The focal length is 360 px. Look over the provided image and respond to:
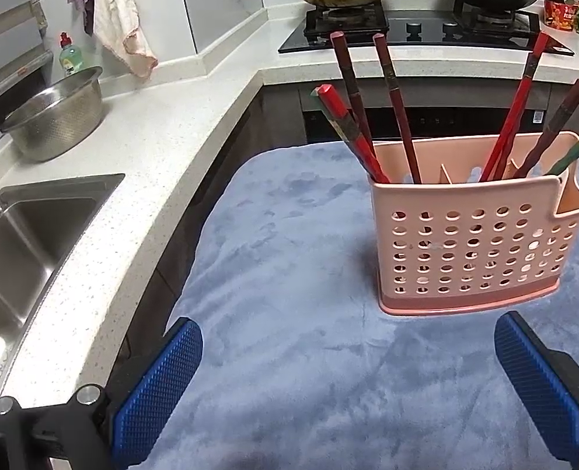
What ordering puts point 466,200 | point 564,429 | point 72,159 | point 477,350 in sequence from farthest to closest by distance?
point 72,159 > point 477,350 > point 466,200 > point 564,429

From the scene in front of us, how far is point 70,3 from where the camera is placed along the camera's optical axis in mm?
642

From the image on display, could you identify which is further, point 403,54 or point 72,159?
point 403,54

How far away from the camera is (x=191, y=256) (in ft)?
1.631

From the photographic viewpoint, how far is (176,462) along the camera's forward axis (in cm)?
24.9

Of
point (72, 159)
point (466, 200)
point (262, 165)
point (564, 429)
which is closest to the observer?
point (564, 429)

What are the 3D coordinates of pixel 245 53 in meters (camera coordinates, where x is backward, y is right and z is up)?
(-0.840, -0.127, 0.462)

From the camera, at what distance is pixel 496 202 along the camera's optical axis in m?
0.213

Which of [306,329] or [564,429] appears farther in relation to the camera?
[306,329]

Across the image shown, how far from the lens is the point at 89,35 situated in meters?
0.702

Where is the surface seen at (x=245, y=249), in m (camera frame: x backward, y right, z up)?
(-0.412, -0.051, -0.017)

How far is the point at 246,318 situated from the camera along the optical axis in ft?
1.137

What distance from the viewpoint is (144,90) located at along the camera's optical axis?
78.7cm

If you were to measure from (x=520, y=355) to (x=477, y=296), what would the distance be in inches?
8.91

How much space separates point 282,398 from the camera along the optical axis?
0.278m

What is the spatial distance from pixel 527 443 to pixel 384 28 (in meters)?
0.941

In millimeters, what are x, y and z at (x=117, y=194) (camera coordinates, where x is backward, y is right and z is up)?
(-464, -245, 52)

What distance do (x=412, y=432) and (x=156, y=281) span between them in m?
0.326

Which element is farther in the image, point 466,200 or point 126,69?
point 126,69

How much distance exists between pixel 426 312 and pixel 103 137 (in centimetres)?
65.3

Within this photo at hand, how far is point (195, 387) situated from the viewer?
301 mm

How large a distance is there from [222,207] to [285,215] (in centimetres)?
11.0

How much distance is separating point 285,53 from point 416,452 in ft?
2.719
